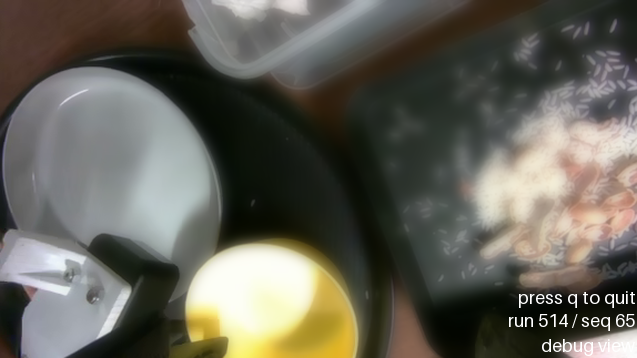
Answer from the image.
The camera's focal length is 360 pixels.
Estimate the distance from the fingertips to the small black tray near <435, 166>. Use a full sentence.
The small black tray near <435, 166> sits 174 mm from the gripper's fingertips.
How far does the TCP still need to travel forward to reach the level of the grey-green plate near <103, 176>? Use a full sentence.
In the gripper's forward direction, the gap from the tips to the grey-green plate near <103, 176> measures 199 mm.
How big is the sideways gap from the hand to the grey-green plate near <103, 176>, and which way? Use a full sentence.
The horizontal offset in the image from the tool tip to the grey-green plate near <103, 176> is 178 mm to the left.
